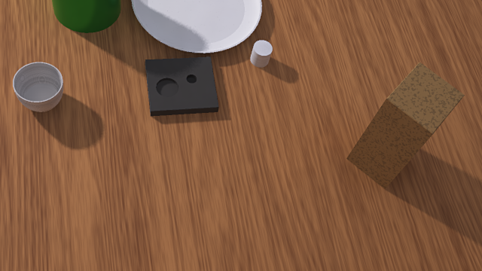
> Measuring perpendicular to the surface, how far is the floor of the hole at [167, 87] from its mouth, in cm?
0.5 centimetres
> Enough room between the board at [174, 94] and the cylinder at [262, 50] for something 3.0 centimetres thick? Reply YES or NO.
YES
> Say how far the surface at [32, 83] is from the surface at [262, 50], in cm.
28.6 centimetres
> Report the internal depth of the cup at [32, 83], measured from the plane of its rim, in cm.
3.3 centimetres
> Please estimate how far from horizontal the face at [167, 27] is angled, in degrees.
0 degrees
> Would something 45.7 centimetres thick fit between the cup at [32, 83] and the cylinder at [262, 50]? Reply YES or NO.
NO
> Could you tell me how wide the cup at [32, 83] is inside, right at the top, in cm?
5.3 centimetres
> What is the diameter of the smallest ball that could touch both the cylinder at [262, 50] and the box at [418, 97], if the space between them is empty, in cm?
15.9 centimetres
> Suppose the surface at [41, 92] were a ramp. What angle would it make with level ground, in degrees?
0 degrees
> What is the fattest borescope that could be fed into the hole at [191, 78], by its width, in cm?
1.3 centimetres
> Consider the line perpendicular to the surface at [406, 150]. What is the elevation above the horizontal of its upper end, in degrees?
0 degrees
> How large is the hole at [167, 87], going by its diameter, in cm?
2.8 centimetres
